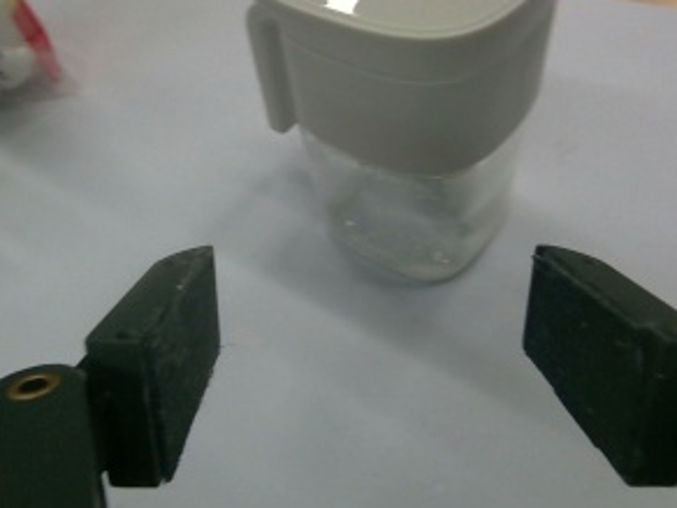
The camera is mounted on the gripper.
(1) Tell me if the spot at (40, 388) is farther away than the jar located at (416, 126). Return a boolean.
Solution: false
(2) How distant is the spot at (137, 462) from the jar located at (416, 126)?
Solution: 0.108 metres
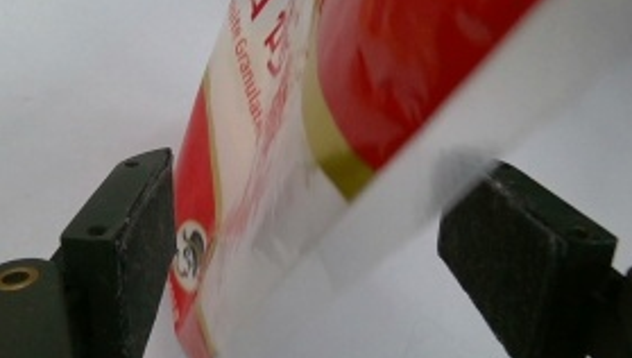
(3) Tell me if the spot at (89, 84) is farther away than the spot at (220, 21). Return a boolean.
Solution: false
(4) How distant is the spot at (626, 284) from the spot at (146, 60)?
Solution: 0.225 metres
